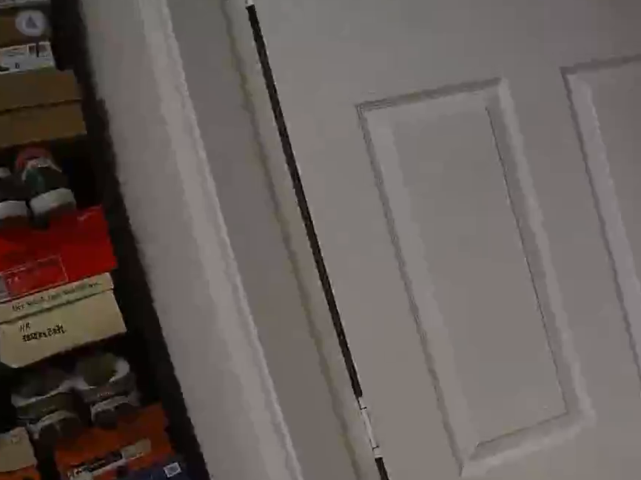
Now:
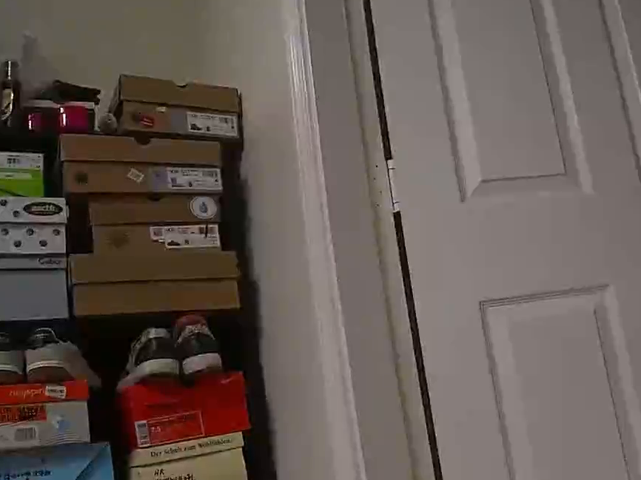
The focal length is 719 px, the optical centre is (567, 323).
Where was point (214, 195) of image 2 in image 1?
[41, 7]
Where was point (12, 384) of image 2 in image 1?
out of view
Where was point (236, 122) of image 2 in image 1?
out of view
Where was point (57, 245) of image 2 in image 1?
out of view
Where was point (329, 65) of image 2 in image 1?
out of view
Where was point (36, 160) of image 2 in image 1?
out of view
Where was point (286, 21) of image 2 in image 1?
out of view
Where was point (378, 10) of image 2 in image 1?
out of view
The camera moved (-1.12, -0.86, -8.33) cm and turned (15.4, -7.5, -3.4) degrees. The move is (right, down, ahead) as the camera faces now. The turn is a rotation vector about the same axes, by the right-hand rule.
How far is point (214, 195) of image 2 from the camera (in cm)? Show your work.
Match in image 1: (41, 7)
Lens distortion: too large to triangulate
Depth by eye ~ 140.4 cm
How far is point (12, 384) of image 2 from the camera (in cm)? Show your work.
Match in image 1: out of view, so can't triangulate
Depth by eye ~ 111.8 cm
